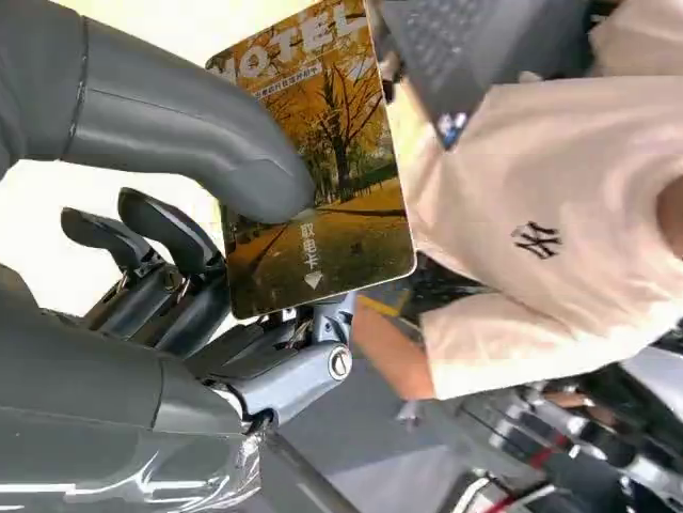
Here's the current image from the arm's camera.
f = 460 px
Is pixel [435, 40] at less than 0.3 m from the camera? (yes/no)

No.

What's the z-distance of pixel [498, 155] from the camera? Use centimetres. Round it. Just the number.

60

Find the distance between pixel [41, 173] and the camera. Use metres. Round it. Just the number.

0.27

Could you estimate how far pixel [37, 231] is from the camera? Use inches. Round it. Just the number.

11

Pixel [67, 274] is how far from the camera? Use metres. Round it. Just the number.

0.31

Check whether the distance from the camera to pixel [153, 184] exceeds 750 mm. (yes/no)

No.

